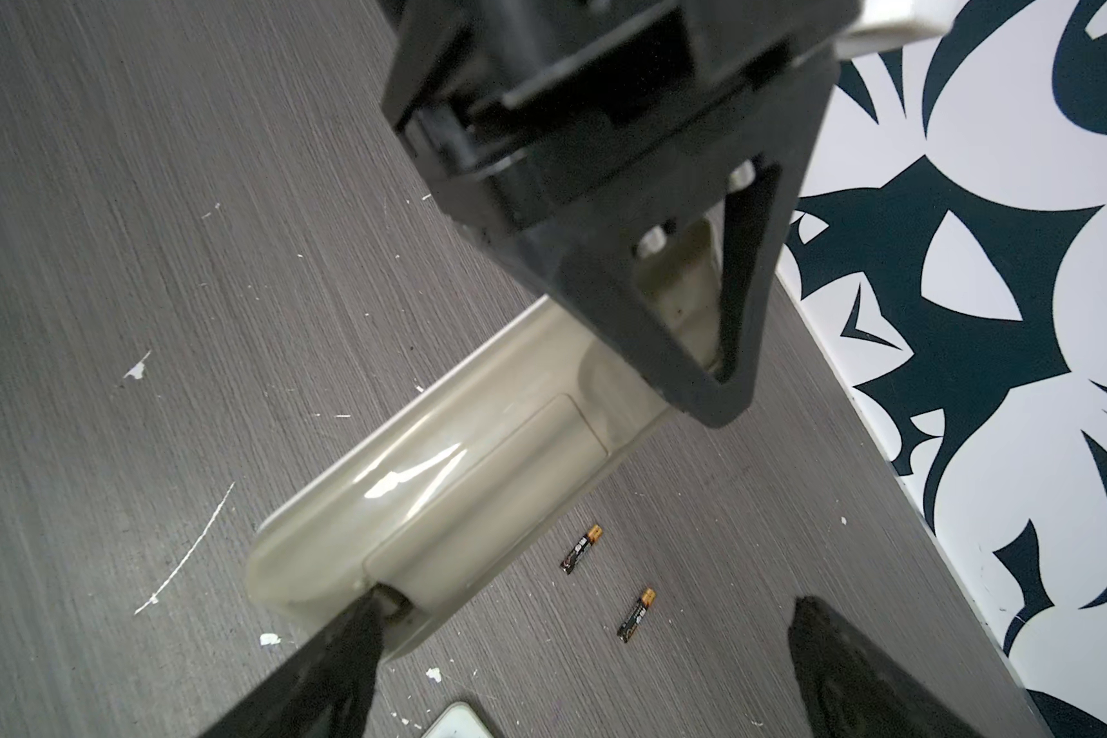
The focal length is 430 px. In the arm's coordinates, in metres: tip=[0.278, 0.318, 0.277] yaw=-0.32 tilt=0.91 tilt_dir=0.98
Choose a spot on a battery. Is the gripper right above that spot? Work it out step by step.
Battery: pixel (629, 626)
Going straight down, the gripper lands at: (468, 584)
Offset right in the picture ≈ 0.129 m
Offset up in the picture ≈ -0.031 m
Picture right, in the arm's axes = (cos(yaw), sin(yaw)) = (cos(-0.32), sin(-0.32)) = (0.949, -0.315)
Picture up, in the arm's axes = (-sin(yaw), cos(yaw)) = (0.315, 0.949)
Move = offset right × picture right + offset up × picture up = 0.129 × (0.949, -0.315) + (-0.031) × (0.315, 0.949) = (0.113, -0.070) m
Goal = tip + move = (0.278, 0.318) + (0.113, -0.070) = (0.391, 0.248) m
Distance to move = √(0.113² + (-0.070)²) = 0.133 m
Lined up (within 0.02 m)? 0.133 ≥ 0.02, so no
